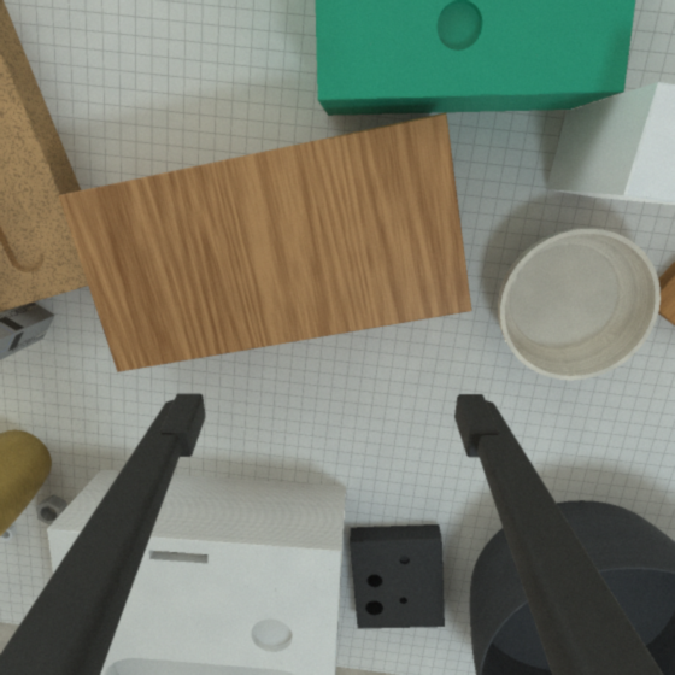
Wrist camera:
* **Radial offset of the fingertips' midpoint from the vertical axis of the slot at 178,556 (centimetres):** 17.3
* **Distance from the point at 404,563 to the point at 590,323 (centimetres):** 18.6
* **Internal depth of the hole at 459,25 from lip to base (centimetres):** 0.4
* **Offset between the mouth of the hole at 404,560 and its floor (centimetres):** 0.3
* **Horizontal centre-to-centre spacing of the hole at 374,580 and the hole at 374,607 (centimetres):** 2.2
